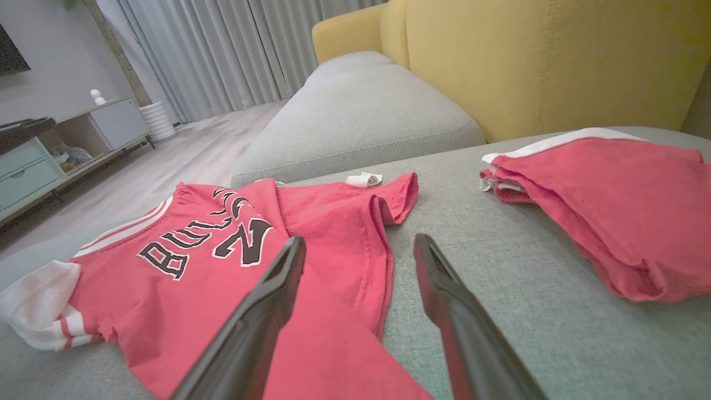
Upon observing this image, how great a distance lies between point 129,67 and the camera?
264.3 centimetres

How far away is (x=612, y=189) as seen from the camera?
0.542 ft

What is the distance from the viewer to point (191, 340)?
0.170 m

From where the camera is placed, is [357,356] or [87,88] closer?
[357,356]

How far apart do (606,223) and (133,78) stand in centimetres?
380.0

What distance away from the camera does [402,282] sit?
17.9 centimetres

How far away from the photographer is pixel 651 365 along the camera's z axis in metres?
0.116

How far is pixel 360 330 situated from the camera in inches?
5.84

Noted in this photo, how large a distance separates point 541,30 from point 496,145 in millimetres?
219

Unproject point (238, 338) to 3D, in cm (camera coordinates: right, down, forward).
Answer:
(-2.9, 2.8, 6.7)

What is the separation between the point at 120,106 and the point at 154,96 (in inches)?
38.15

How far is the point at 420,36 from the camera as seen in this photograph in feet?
3.470

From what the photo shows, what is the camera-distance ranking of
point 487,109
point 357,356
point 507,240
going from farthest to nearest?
point 487,109, point 507,240, point 357,356

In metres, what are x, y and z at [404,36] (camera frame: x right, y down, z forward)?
(0.241, -0.931, 1.346)

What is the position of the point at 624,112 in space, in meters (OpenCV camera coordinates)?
(0.434, -0.180, 0.424)

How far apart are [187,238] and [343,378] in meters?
0.229

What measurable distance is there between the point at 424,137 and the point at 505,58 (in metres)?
0.194

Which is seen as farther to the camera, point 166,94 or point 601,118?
point 166,94

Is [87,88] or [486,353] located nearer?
[486,353]

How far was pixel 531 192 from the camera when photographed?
0.180 meters

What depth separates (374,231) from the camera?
0.644 feet

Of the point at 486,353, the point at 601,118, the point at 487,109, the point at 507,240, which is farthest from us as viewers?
the point at 487,109

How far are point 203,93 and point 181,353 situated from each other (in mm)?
4061
